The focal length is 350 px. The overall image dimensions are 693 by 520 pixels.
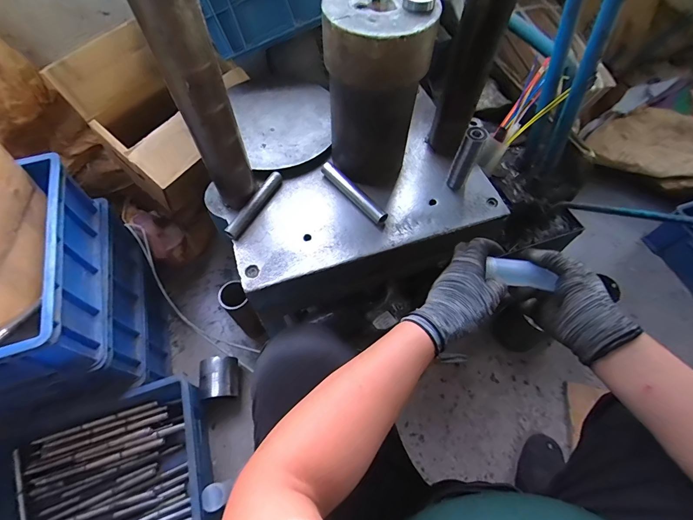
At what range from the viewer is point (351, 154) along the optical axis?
56.0 cm

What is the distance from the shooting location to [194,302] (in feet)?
3.338

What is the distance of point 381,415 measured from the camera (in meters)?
0.363

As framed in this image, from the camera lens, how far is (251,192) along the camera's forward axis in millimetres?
581

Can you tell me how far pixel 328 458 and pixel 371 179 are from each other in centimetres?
41.8

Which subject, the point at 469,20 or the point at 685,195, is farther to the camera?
the point at 685,195

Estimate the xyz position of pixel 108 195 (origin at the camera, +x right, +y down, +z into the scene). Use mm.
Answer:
(-637, -174, 928)

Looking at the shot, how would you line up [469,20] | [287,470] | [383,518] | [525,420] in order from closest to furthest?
1. [287,470]
2. [383,518]
3. [469,20]
4. [525,420]

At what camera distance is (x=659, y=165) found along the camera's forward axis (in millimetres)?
1148

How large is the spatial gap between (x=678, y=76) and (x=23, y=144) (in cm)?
207.3

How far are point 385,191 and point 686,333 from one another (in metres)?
1.125

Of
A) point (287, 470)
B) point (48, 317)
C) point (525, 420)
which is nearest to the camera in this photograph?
point (287, 470)

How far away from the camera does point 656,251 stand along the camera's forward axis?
1.095 m

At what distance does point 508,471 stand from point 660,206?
40.33 inches

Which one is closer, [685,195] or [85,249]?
[85,249]

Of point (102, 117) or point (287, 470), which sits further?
point (102, 117)

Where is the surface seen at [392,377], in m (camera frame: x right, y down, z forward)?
(0.051, 0.131, 0.386)

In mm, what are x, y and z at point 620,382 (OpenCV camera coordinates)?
(309, 139, 390)

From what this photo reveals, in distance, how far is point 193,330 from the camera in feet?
3.120

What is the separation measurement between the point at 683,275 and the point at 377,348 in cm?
118.4

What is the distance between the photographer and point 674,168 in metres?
1.139

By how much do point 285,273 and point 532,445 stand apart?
0.693 meters

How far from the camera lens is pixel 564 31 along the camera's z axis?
541 mm
